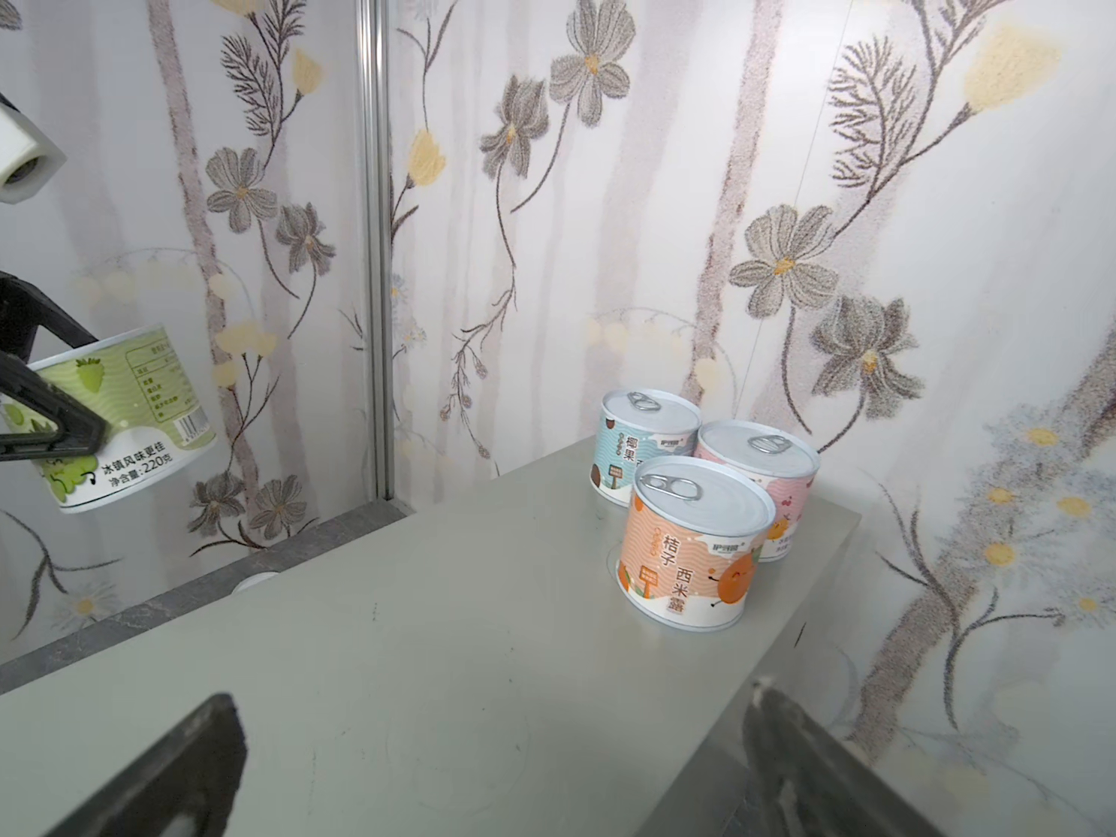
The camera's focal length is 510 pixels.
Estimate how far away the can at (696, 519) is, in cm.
28.9
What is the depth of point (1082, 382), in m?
0.37
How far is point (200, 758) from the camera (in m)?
0.08
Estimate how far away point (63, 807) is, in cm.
18.2
